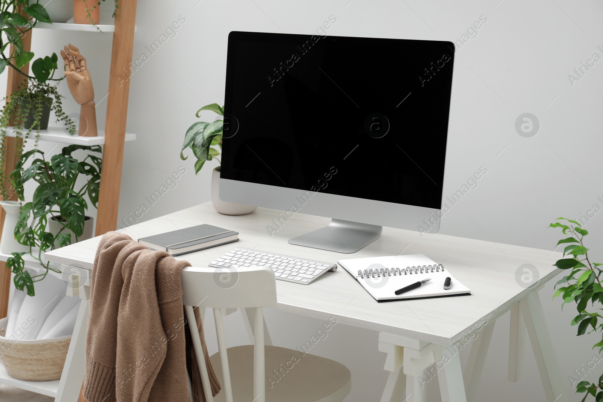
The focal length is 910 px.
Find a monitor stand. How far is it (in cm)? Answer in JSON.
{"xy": [339, 236], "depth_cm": 243.1}
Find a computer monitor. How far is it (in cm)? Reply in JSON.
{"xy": [337, 132], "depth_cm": 233.5}
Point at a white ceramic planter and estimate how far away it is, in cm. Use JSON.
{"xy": [225, 204], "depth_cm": 263.1}
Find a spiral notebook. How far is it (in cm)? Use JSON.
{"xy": [402, 276], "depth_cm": 214.6}
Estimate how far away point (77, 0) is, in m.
2.856
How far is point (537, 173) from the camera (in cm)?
256.6
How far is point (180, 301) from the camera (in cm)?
188.3
